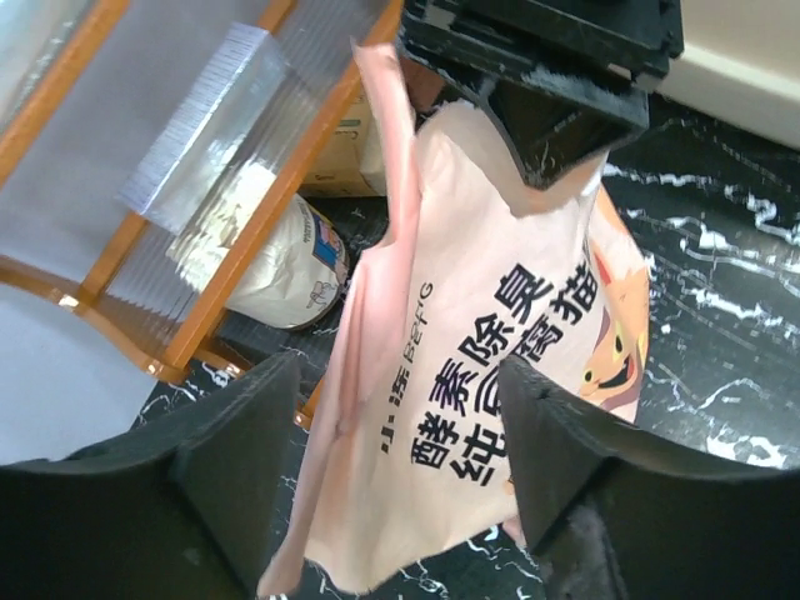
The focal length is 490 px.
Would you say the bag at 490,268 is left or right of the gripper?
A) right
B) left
A
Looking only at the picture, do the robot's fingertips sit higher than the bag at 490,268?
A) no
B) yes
A
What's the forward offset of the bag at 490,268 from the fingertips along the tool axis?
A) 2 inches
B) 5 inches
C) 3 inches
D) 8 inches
C
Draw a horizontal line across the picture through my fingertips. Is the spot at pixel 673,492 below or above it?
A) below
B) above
A
